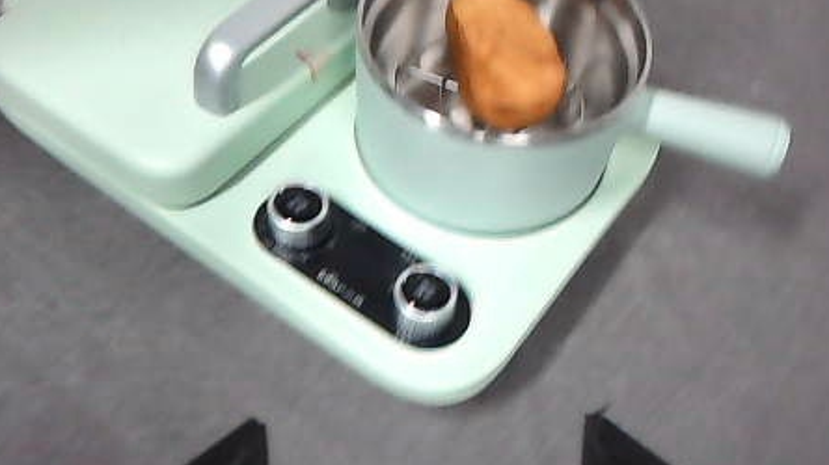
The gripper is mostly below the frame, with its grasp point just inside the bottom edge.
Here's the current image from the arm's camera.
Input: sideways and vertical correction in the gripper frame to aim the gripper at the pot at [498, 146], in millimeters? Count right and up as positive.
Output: [+36, -29]
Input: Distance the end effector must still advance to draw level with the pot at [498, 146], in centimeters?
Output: 28.9
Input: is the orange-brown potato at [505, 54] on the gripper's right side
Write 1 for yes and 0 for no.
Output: 1
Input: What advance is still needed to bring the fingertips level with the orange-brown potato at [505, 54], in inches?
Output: 13.3
